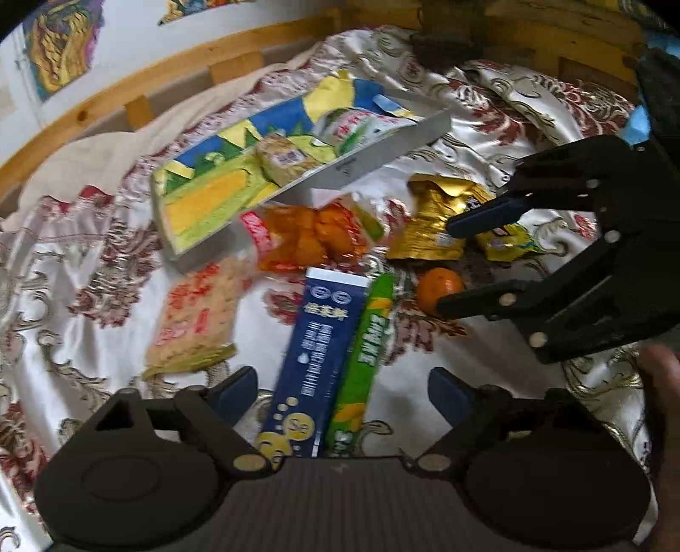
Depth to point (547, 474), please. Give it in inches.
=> Roughly 1.8 inches.
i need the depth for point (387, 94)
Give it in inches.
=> Roughly 15.4 inches.
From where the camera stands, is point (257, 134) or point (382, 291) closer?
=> Point (382, 291).
